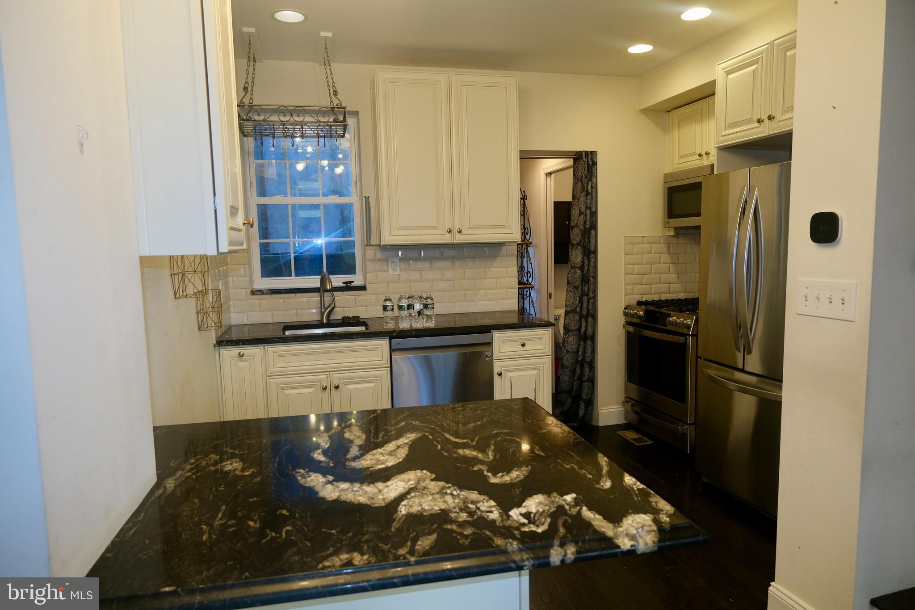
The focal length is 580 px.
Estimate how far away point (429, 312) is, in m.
3.419
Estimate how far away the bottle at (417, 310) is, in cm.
346.3
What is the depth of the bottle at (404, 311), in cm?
344.2
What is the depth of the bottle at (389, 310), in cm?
347.1
